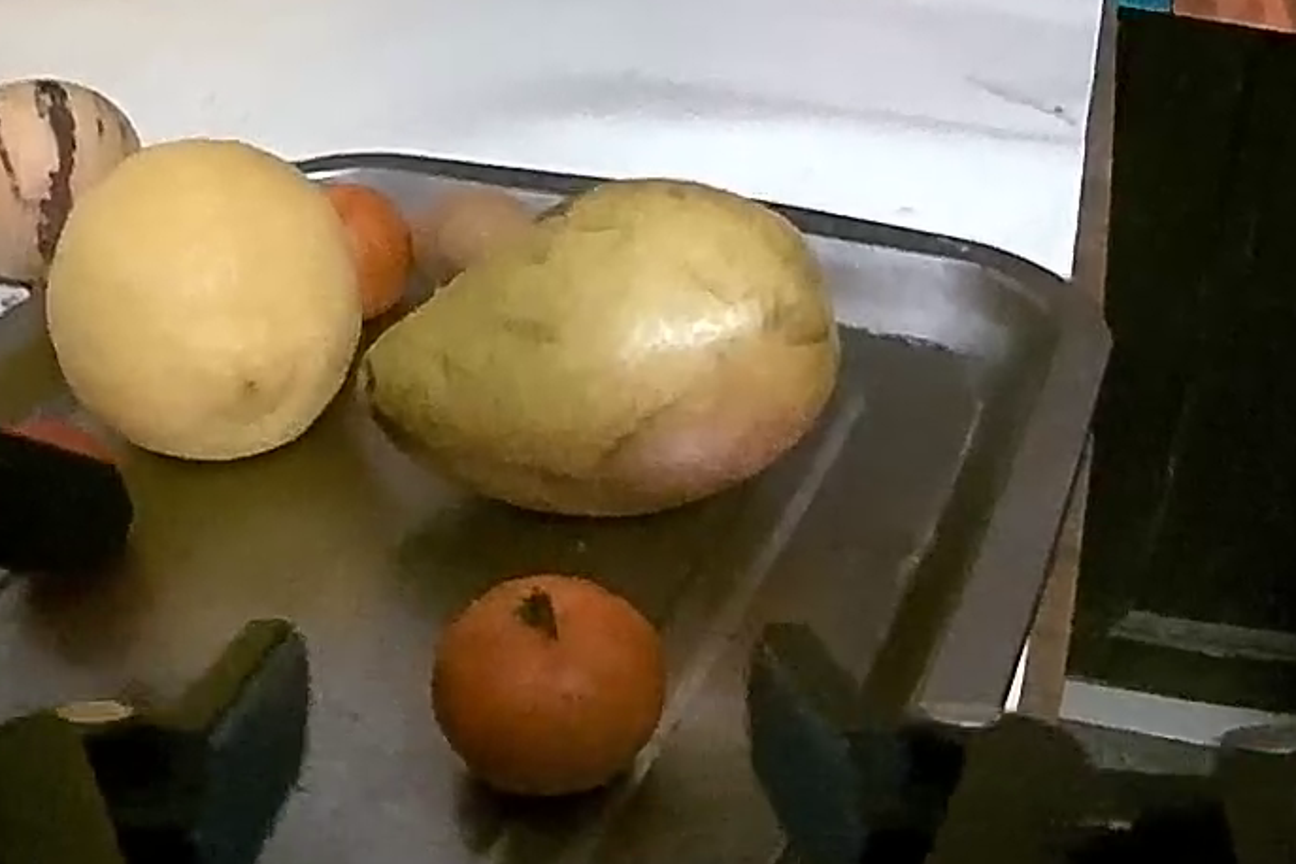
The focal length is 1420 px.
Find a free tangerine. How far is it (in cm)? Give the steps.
Location: (546, 683)
Opposite edges: (431, 687), (666, 687)
Span in the image = 666 - 431 = 235 px
Actual span ≈ 2.9 cm
Distance = focal length × actual span / span in the image = 1420 × 2.9 / 235 = 17.5 cm
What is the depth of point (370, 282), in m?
0.279
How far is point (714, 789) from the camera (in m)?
0.176
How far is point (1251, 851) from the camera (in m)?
0.072
